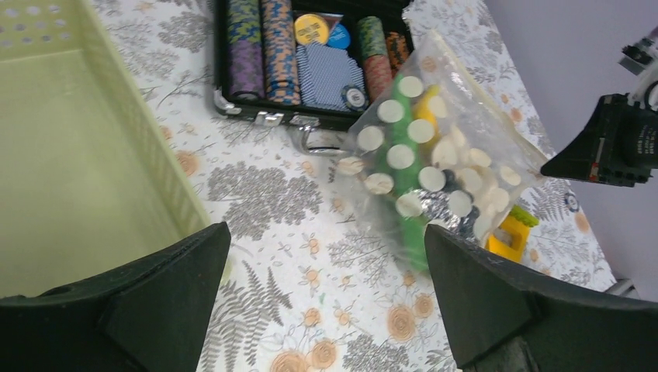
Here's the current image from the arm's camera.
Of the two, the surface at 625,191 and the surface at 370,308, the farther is the surface at 625,191.
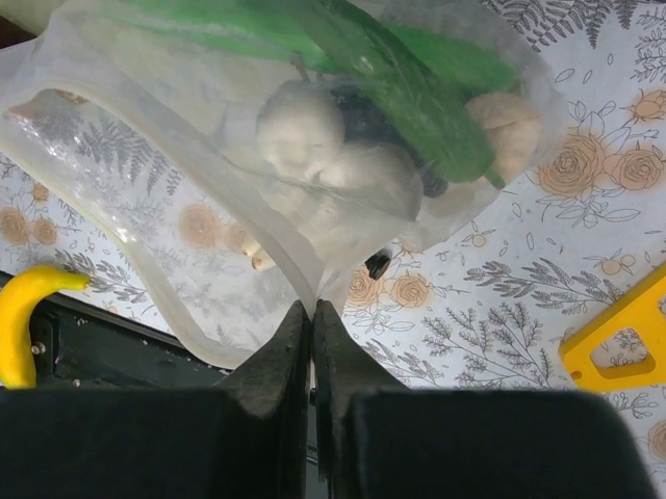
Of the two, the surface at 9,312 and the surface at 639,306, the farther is the surface at 9,312.
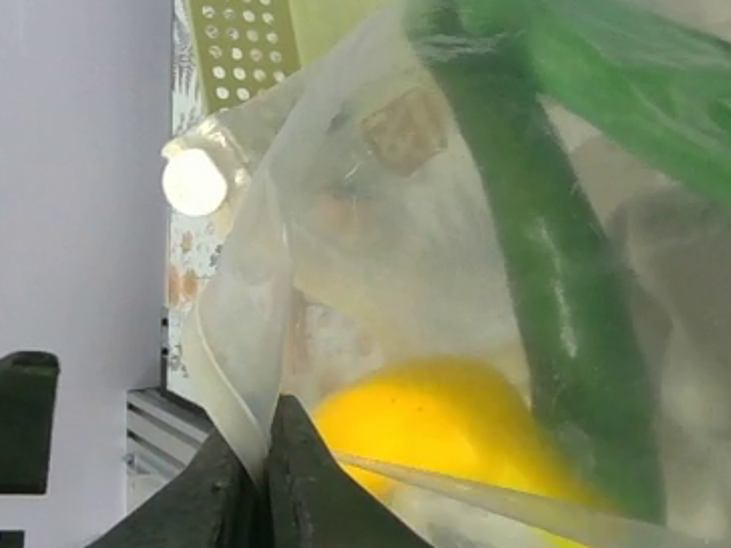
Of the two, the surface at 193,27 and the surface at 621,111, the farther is the surface at 193,27.
